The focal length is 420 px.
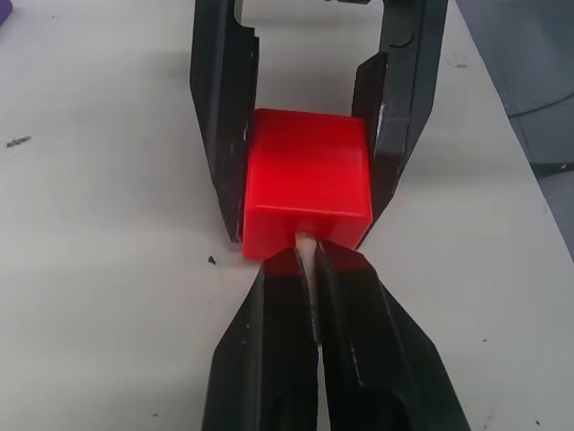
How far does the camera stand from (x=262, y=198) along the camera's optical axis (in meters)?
0.091

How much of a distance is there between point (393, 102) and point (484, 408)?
0.075 meters

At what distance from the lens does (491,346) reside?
0.107 metres

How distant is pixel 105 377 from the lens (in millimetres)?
95

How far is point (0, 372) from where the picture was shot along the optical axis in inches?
3.72

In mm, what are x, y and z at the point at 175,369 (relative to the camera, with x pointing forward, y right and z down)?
(96, -26, 36)

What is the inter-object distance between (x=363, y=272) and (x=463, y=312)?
0.149 feet

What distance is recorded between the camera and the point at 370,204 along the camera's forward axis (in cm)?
9.5

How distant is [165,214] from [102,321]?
33 mm

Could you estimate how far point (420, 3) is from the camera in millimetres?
97

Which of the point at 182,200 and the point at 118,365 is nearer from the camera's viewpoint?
the point at 118,365

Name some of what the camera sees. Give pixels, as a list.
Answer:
- lace [305, 249]

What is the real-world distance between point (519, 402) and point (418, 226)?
50 millimetres

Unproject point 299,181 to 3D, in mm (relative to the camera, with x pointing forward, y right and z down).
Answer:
(94, 3, -8)

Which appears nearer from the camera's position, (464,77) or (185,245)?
(185,245)

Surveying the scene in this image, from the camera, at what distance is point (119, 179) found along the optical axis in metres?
0.123

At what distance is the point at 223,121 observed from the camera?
96mm

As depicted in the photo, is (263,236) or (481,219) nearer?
(263,236)
